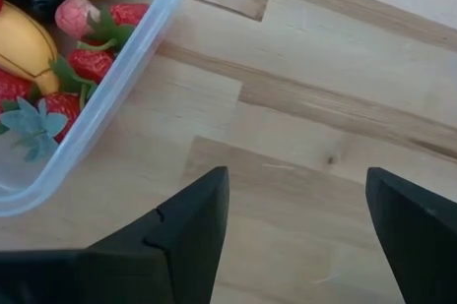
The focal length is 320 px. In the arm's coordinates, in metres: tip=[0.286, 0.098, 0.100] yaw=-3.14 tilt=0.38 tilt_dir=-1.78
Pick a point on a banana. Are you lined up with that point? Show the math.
Banana: pixel (7, 43)
Where the gripper would land: (278, 156)
Gap right in the image ≈ -0.150 m
Gap up in the image ≈ 0.064 m
Image right, in the arm's axes = (cos(yaw), sin(yaw)) = (cos(-3.14), sin(-3.14)) = (-1.000, -0.002)
Image up, in the arm's axes = (-sin(yaw), cos(yaw)) = (0.002, -1.000)
Move = gap right * image right + gap up * image up = -0.150 * (-1.000, -0.002) + 0.064 * (0.002, -1.000) = (0.150, -0.064) m
Target = tip + move = (0.286, 0.098) + (0.150, -0.064) = (0.436, 0.034) m
Length of the move = sqrt(0.150^2 + (-0.064)^2) = 0.163 m
Lined up (within 0.02 m)? 0.163 >= 0.02, so no
